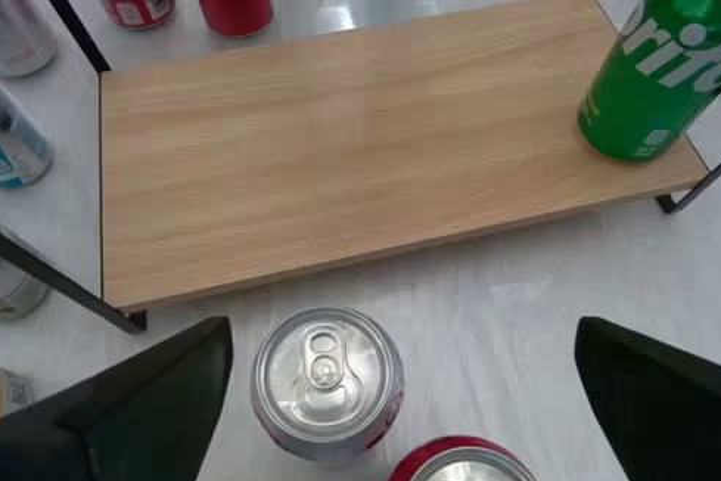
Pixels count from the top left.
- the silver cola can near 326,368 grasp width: 60 mm
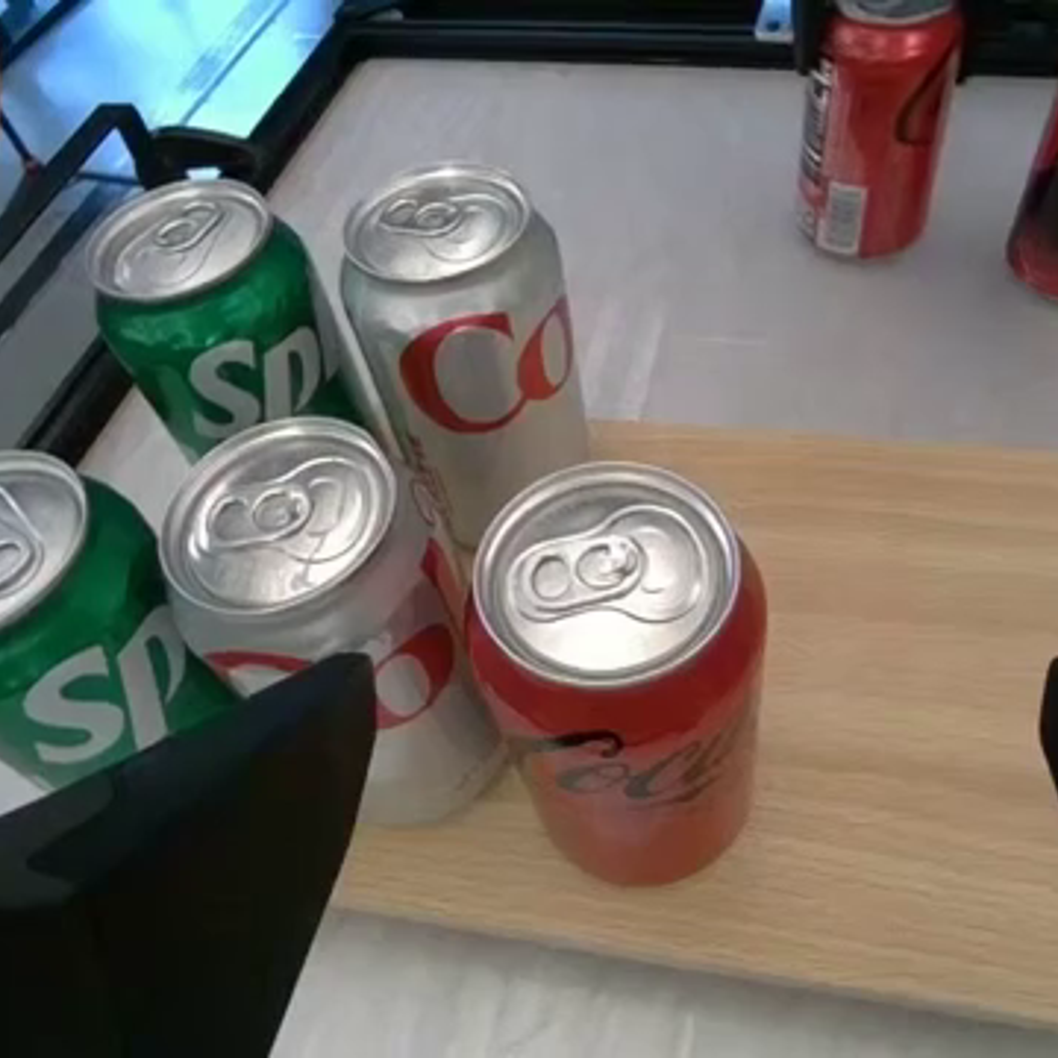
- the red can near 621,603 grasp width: 57 mm
